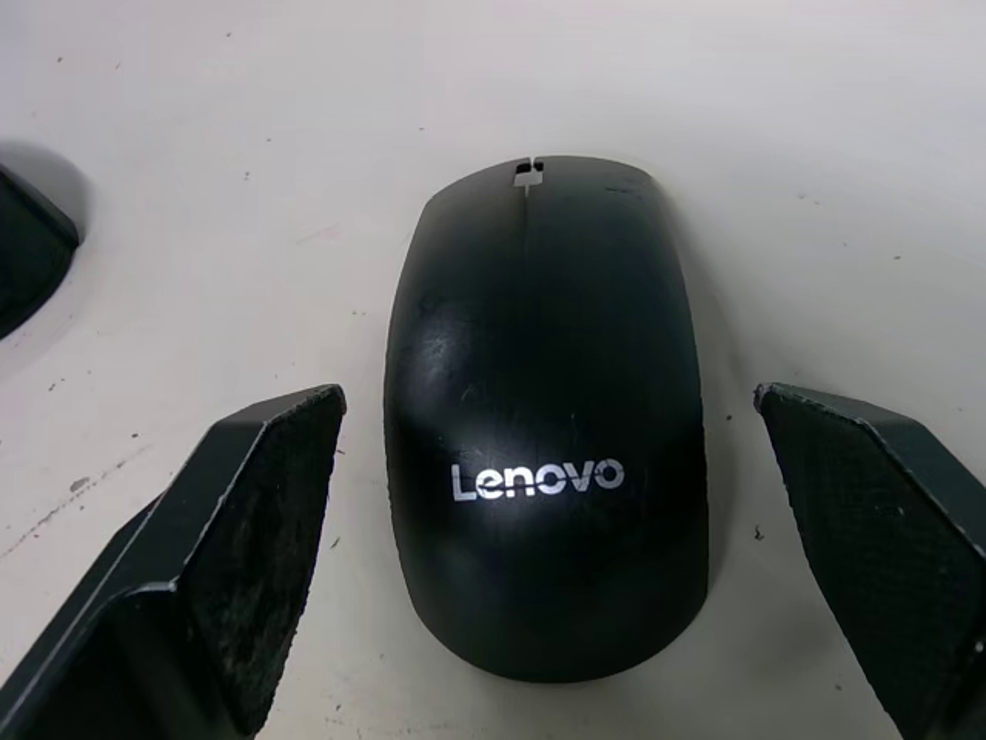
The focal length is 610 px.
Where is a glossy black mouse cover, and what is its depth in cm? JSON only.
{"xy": [546, 446], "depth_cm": 8.9}
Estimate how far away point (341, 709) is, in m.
0.095
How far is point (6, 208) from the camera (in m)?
0.159
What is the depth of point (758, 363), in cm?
11.7
